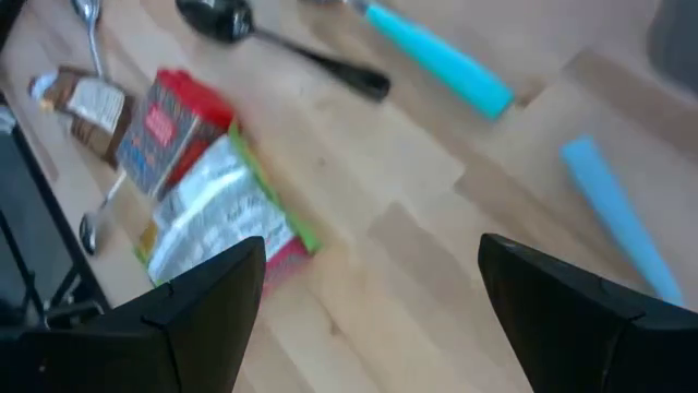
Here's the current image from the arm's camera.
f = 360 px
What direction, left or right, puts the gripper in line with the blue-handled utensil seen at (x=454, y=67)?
Right, I think.
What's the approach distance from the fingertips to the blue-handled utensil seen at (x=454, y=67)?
Still 11.8 centimetres.
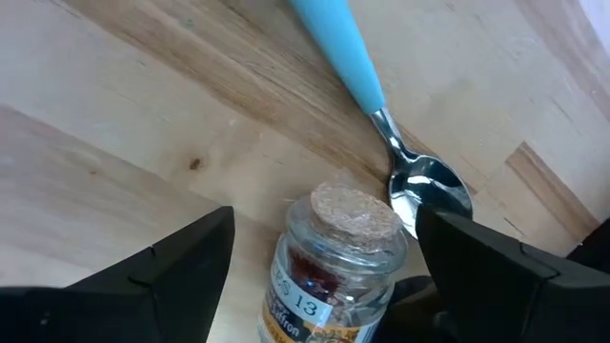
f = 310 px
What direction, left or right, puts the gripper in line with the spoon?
Right, I think.
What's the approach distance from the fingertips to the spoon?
Still 2.0 centimetres.
